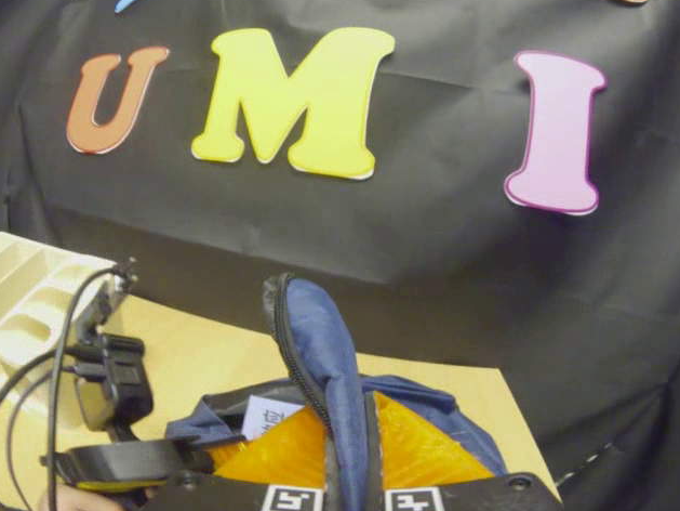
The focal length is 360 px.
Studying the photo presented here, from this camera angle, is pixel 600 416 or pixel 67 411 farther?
pixel 600 416

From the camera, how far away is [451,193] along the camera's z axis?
525 millimetres

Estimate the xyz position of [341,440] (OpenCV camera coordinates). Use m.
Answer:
(0.000, 0.065, 0.098)

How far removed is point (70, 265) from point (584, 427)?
1002 mm

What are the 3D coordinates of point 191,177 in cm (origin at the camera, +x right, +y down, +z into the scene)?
(-28.9, -17.6, 64.0)

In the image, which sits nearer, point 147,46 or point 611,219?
point 611,219

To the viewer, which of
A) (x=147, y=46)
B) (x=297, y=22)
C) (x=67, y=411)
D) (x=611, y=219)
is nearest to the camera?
(x=67, y=411)

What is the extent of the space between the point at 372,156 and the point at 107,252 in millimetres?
639

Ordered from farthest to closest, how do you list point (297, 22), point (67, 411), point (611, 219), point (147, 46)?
point (147, 46) > point (297, 22) > point (611, 219) > point (67, 411)

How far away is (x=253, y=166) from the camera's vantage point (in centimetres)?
61.0

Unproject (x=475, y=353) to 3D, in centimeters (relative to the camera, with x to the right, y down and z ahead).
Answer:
(25.4, 20.6, 61.1)

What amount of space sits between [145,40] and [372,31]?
53.8 centimetres

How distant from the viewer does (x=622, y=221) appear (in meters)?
0.462

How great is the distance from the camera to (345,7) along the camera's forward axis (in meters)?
0.517

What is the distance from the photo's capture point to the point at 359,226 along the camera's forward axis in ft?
1.891

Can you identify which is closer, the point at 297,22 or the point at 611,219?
the point at 611,219

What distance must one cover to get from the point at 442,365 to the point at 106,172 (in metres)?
0.867

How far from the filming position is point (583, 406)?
0.530 m

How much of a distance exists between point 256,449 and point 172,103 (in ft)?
2.484

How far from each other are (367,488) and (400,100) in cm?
58.3

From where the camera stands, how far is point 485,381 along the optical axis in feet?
1.975

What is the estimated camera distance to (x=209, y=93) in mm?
606

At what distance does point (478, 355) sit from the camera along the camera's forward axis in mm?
611
